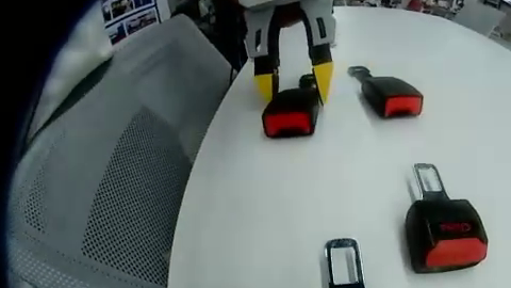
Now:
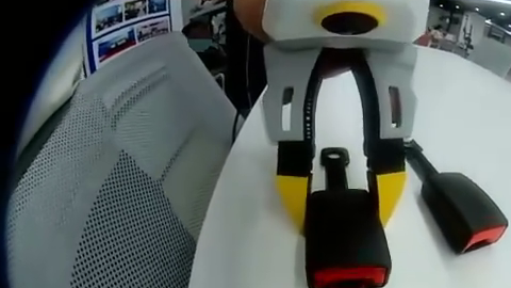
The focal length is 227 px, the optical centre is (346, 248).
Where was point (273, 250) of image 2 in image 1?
[254, 129]
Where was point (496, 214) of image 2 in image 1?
[412, 90]
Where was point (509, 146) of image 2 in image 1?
[460, 73]
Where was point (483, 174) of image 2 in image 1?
[424, 85]
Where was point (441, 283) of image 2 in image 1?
[370, 134]
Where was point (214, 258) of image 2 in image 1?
[215, 141]
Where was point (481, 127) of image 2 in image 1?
[434, 60]
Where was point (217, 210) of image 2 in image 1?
[219, 120]
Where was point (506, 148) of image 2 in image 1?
[456, 73]
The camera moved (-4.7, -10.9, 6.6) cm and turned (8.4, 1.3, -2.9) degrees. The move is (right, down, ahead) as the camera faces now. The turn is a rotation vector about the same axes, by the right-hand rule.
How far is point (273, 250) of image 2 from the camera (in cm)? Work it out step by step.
In image 1: (254, 129)
Lens distortion: too large to triangulate
Estimated depth: about 16.5 cm
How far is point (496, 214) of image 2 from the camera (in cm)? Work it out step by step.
In image 1: (412, 90)
Lens distortion: too large to triangulate
Estimated depth: about 15.3 cm
